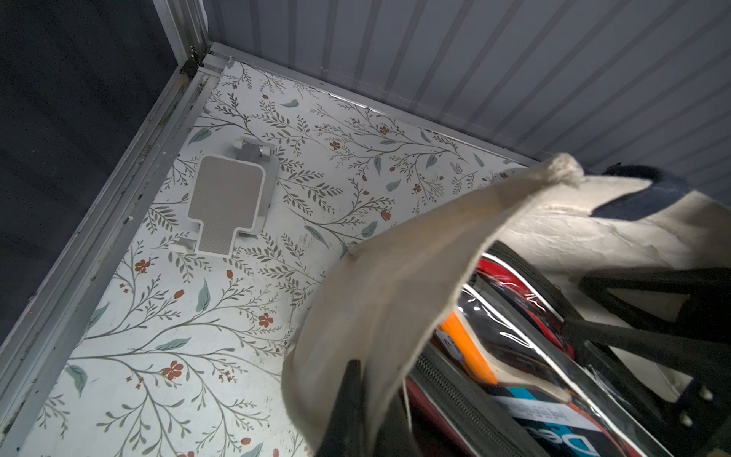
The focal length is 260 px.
Is the grey stand at (227,205) in excess of 5 inches from the lens? Answer yes or no.
Answer:
Yes
Find the difference in distance from the camera, the surface at (140,261) versus the orange handle at (471,355). No need to be exact. Spell it out.
Answer:
Four inches
How far is the surface at (239,42) from where the picture was taken? No need to be exact. Spell it out.
Answer:
Seventeen inches
Can you measure the grey stand at (227,205) to the surface at (176,113)? No need to be exact. Spell it out.
Answer:
Nine inches
Which sits further from the lens, the surface at (176,113) or the surface at (520,107)?
Answer:
The surface at (520,107)
Estimate the camera's range to the surface at (591,141). No need to be exact. Spell it out.
Answer:
Twenty inches
